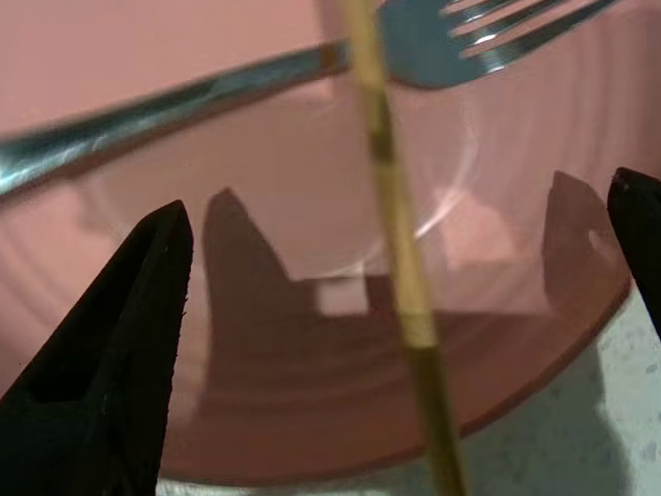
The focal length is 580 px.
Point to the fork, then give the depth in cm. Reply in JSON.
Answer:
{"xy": [416, 51], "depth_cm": 14.6}

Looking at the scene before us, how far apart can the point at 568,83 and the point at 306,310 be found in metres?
0.086

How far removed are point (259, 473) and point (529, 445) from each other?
0.218 ft

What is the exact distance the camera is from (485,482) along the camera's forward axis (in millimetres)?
140

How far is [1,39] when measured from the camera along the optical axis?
0.486 feet

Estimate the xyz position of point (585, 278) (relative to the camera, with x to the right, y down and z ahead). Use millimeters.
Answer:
(58, 7, 126)

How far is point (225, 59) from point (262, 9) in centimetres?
1.7

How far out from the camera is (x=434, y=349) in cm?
13.3

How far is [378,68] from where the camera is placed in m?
0.146

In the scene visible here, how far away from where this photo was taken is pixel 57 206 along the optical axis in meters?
0.145

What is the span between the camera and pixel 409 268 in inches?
5.45

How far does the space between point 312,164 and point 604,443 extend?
0.101 metres

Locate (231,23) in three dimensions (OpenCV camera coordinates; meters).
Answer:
(-0.026, -0.059, 0.151)

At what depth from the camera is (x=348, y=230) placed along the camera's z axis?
14.4 centimetres

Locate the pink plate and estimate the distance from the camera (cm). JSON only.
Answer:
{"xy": [59, 44], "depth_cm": 15.0}

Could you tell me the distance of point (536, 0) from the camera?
0.467 feet
